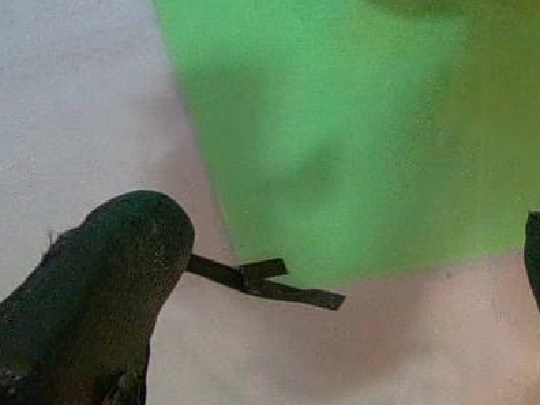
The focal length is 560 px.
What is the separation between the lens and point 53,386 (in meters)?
0.06

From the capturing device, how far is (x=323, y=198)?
1.065 ft

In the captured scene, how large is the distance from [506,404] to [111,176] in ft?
1.28

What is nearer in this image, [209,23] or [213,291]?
[209,23]

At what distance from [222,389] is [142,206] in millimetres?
370

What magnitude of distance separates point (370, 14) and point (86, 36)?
0.13 metres

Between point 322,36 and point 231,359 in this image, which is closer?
point 322,36

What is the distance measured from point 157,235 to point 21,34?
211mm

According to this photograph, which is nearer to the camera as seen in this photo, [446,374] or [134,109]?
[134,109]

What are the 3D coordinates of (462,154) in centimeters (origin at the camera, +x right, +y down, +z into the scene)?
(11.1, -2.7, 31.0)

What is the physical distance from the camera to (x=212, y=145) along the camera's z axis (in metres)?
0.30

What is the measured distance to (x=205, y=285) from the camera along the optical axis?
1.189 feet

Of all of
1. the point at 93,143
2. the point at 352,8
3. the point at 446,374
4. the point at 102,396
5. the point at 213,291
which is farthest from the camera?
the point at 446,374

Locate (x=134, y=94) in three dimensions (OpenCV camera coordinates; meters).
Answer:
(-0.068, -0.054, 0.280)

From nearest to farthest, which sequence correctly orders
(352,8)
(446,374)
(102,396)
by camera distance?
(102,396) → (352,8) → (446,374)

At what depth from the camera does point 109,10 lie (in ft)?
0.83

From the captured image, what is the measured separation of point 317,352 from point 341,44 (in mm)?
238

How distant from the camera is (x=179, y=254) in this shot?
0.321 ft

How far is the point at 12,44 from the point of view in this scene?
26.0 centimetres

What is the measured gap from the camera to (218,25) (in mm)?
259

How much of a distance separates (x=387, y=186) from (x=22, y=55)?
204 millimetres

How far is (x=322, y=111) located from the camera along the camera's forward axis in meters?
0.29

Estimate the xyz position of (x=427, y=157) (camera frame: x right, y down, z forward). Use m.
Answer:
(0.090, -0.026, 0.310)
